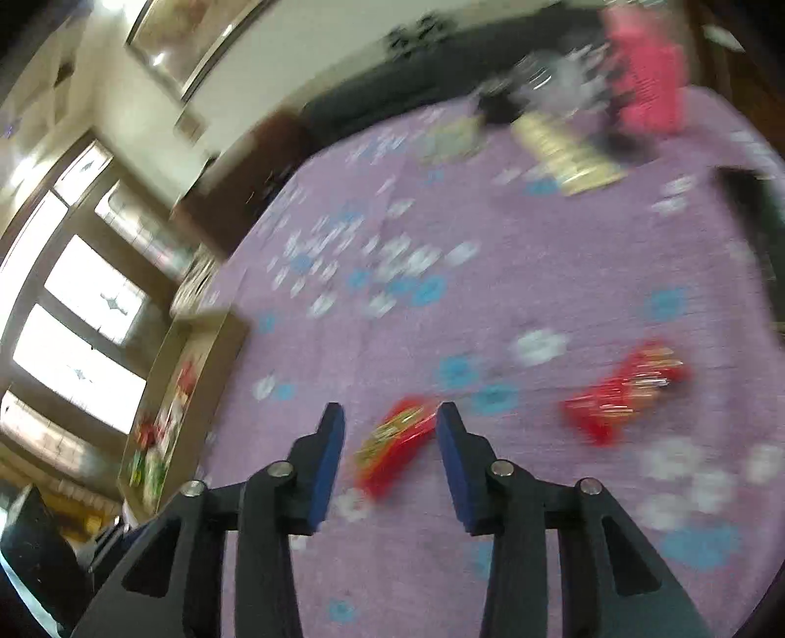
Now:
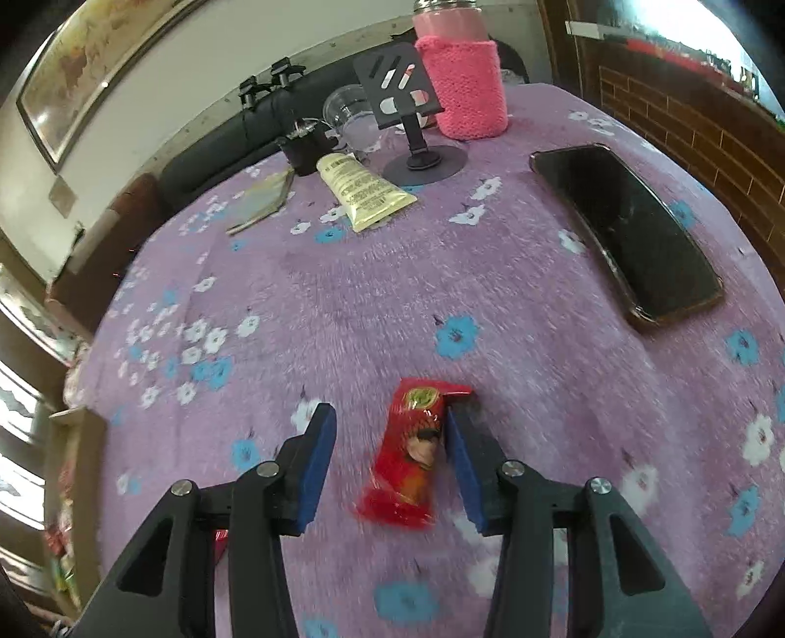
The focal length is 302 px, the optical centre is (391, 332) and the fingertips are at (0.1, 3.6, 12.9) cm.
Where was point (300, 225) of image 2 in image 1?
[505, 174]
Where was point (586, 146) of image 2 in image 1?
[758, 171]
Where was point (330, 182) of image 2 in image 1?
[537, 140]
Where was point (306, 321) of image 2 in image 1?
[533, 259]
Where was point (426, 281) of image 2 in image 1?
[640, 252]
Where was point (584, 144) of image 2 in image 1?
[753, 166]
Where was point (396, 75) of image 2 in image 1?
[604, 60]
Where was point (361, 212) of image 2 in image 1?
[574, 175]
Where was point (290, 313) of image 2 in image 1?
[513, 249]
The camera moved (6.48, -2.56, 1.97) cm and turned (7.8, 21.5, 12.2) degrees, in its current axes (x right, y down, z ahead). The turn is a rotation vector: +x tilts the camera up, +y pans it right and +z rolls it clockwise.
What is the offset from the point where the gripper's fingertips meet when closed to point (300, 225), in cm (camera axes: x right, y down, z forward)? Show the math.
Match in image 1: (505, 174)
Lens distortion: too large to triangulate
Depth by eye ≈ 25.9 cm
Right of the camera ≈ -8.4 cm
Down from the camera ≈ -9.9 cm
From the fingertips = (right, down, depth) − fingertips = (-8.4, -9.9, 25.9) − (0.1, 3.6, 12.9) = (-8.5, -13.5, 13.0) cm
Is that point where the fingertips would close? no
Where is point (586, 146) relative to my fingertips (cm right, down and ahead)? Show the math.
Match in image 1: (758, 171)
Lens distortion: too large to triangulate
Depth by eye ≈ 17.0 cm
Right of the camera ≈ 15.6 cm
Down from the camera ≈ -14.9 cm
From the fingertips = (right, down, depth) − fingertips = (15.6, -14.9, 17.0) − (0.1, 3.6, 12.9) = (15.5, -18.5, 4.1) cm
Is that point where the fingertips would close? no
